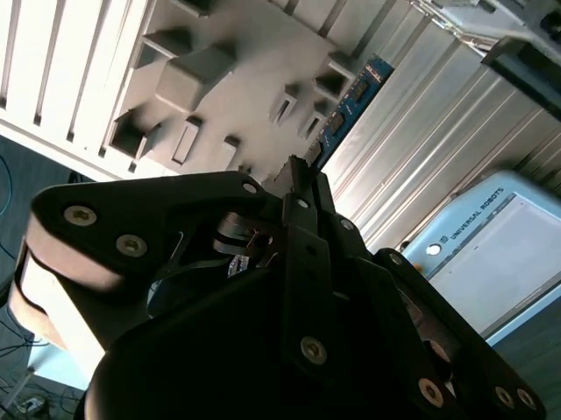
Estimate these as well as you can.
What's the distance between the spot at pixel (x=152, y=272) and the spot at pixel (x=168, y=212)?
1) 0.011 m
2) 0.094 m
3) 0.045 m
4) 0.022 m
4
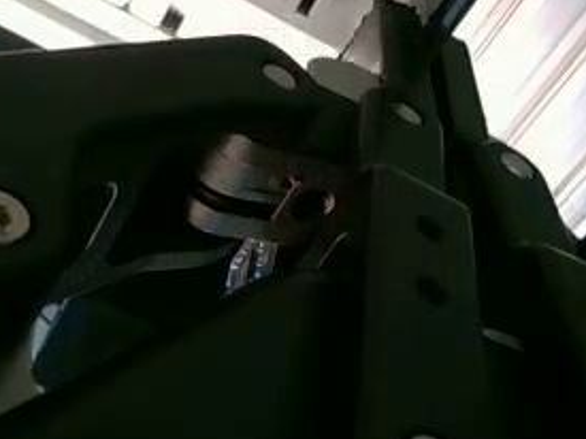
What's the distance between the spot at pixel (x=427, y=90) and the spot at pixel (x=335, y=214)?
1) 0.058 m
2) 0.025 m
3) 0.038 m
3
